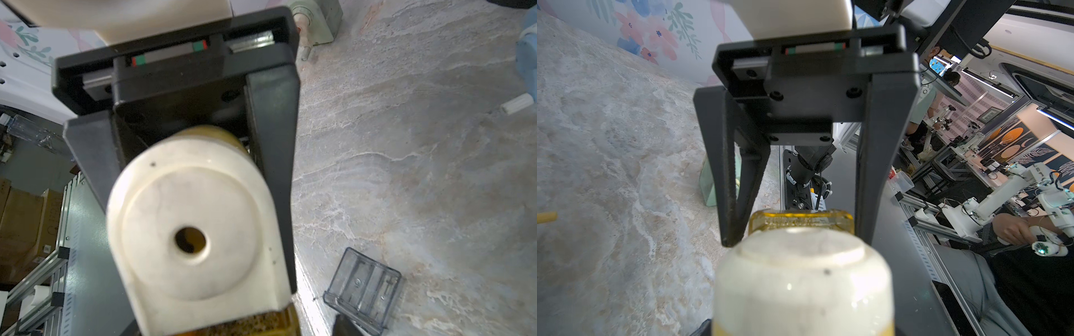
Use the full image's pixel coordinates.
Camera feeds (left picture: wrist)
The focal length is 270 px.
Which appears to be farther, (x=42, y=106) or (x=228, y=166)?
(x=42, y=106)

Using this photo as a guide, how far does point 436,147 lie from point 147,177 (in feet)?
1.05

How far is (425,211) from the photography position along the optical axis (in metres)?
0.29

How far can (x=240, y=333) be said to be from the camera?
7.8 centimetres

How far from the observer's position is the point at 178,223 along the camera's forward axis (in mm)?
64

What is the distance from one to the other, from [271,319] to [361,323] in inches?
9.32

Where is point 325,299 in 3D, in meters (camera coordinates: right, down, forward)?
(0.056, 0.125, 0.270)

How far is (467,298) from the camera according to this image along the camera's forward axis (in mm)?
245

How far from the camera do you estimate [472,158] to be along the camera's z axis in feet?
0.93

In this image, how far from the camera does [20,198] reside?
190.5cm

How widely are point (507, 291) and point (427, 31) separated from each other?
0.937ft

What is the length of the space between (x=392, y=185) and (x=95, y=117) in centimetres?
30.0

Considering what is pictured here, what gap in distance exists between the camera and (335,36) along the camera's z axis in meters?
0.44

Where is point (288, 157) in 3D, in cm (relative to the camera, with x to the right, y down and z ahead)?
(0.6, -0.3, 9.8)

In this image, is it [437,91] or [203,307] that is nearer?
[203,307]

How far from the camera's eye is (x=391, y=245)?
28.9 cm
